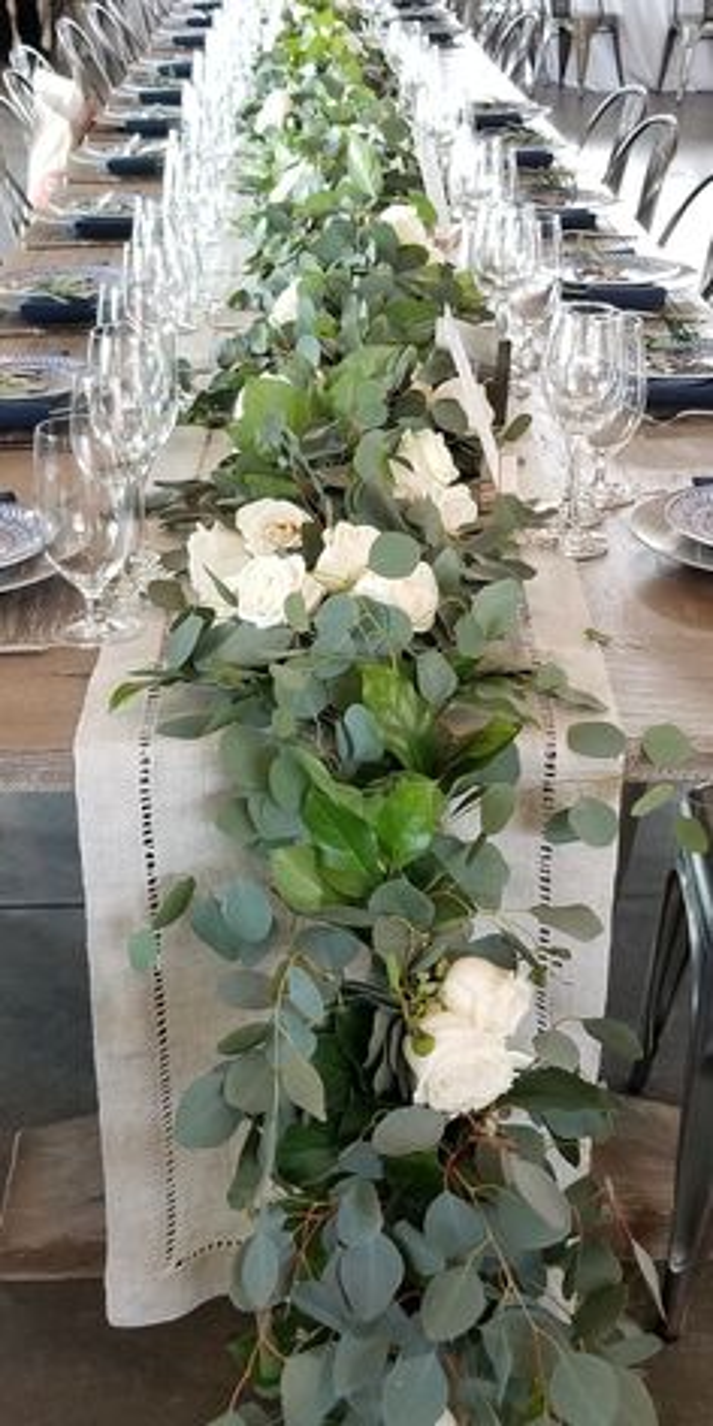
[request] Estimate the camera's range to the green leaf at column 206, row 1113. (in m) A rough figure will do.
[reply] Estimated at 1.70 metres.
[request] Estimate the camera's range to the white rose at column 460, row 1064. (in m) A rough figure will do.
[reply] Estimated at 1.66 metres.
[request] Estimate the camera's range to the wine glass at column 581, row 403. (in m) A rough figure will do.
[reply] Estimated at 2.17 metres.
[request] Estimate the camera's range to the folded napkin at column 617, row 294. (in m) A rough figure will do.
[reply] Estimated at 2.88 metres.
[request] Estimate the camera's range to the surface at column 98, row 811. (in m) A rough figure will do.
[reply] Estimated at 1.83 metres.
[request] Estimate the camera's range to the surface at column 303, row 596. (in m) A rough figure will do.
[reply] Estimated at 1.77 metres.
